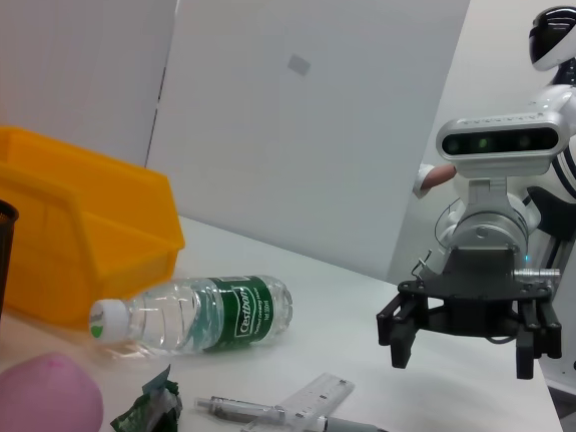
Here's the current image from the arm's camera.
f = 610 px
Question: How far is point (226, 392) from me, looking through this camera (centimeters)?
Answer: 46.6

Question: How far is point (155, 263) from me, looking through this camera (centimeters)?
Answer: 55.3

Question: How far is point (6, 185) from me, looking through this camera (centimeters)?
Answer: 48.5

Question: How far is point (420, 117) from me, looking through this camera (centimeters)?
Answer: 84.0

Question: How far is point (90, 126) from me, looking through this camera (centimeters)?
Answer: 77.8

